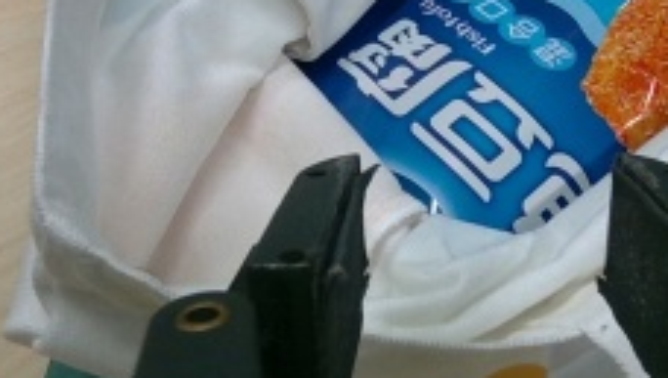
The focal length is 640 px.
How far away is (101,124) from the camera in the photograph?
18.4 centimetres

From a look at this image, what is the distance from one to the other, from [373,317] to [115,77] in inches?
4.34

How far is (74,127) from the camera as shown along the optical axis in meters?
0.14

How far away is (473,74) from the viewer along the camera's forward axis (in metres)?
0.22

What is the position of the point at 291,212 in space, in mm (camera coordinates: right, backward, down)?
(-5, -88, 3)

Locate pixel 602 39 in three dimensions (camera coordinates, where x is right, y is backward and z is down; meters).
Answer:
(0.100, -0.223, -0.056)

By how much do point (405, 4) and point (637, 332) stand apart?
0.19 meters

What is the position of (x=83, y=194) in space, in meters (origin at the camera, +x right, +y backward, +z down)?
(-0.049, -0.137, 0.001)

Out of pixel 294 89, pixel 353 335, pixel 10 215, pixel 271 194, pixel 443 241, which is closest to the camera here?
pixel 353 335

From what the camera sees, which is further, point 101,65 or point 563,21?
point 563,21

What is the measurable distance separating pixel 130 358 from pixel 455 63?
0.14 metres

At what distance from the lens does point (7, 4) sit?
1.168 ft

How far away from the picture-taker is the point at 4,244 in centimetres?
27.0

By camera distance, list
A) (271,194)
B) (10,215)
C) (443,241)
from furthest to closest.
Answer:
(10,215), (271,194), (443,241)

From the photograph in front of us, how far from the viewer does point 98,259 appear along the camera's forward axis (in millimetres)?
118

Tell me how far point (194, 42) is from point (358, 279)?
0.13 meters

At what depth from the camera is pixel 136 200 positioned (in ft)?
0.57

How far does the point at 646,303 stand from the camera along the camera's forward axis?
3.25 inches

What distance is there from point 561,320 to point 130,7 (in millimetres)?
155

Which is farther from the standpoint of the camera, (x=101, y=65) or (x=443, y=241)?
(x=101, y=65)

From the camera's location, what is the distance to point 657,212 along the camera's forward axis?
7.9cm

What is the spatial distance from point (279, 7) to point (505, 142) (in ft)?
0.29

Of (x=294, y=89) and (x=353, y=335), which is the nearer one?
(x=353, y=335)
